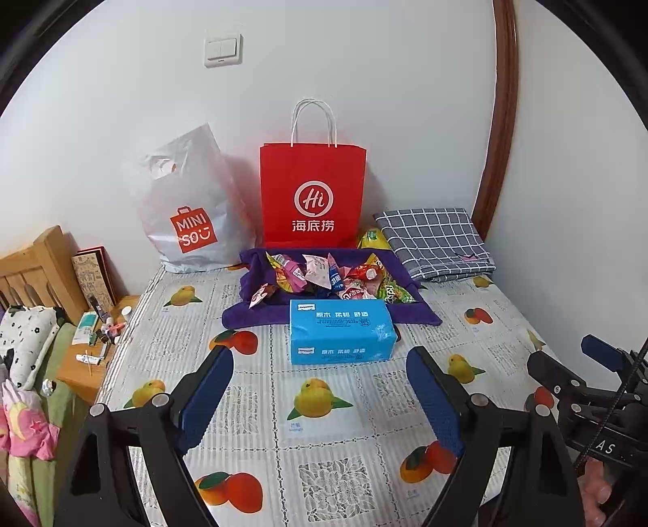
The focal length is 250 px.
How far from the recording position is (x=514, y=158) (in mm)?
510

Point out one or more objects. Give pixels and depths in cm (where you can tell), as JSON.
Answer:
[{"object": "folded grey checked cloth", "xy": [438, 239], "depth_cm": 62.9}, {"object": "blue tissue pack", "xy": [340, 330], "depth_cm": 33.9}, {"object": "white plastic bag", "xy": [186, 211], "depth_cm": 44.6}, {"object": "red paper bag", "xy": [312, 195], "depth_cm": 51.1}, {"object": "fruit-print tablecloth", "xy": [324, 446], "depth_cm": 25.2}, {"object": "wooden bedside shelf", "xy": [78, 373]}]

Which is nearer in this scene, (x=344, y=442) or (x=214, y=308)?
(x=344, y=442)

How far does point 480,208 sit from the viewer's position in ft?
2.21

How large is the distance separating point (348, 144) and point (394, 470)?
2.133ft

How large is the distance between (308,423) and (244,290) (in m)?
0.26

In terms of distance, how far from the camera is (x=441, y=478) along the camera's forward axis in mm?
204

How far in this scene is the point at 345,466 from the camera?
0.23 m

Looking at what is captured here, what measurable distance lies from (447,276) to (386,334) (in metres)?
0.31

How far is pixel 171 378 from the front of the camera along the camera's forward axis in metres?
0.31

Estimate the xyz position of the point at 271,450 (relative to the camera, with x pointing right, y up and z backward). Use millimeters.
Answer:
(-56, -201, -242)

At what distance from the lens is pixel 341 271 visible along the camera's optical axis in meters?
0.49

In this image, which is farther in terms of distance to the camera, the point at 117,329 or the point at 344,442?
the point at 117,329

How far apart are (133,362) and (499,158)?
104.0 cm

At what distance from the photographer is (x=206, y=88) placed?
40.2 centimetres

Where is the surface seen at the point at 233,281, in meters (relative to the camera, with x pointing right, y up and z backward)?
(-0.183, 0.000, -0.513)

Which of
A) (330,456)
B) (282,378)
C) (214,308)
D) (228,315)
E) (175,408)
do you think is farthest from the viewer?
(214,308)

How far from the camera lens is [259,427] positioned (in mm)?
266
